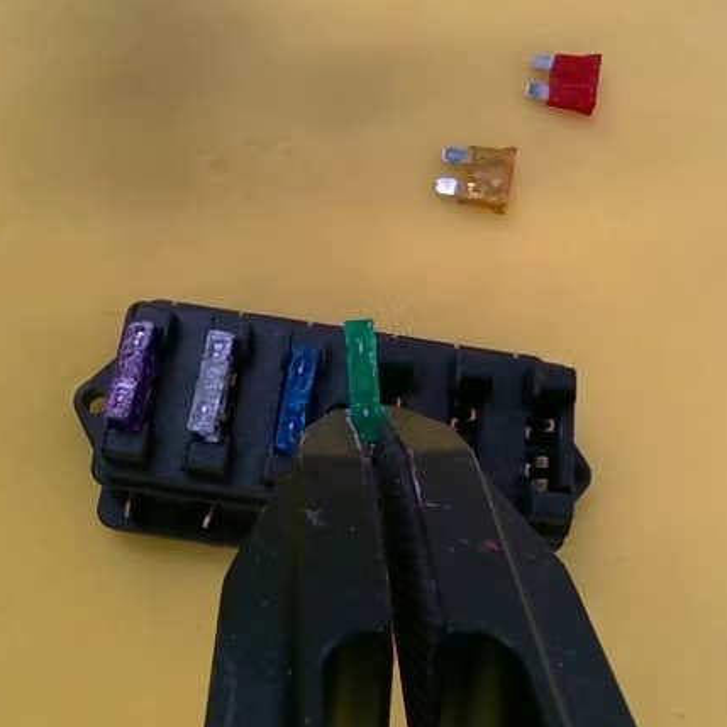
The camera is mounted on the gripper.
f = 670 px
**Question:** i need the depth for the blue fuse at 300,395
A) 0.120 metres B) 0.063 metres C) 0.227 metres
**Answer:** A) 0.120 metres

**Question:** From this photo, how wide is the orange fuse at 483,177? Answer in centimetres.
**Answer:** 1.7 centimetres

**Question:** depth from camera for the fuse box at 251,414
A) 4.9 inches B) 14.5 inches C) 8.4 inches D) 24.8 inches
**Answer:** A) 4.9 inches

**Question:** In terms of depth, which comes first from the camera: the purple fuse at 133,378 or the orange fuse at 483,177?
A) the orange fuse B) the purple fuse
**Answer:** B) the purple fuse

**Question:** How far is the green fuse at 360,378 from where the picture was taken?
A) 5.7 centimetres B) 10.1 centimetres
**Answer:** B) 10.1 centimetres

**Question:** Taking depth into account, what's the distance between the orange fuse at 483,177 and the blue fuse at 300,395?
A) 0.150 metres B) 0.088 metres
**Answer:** B) 0.088 metres

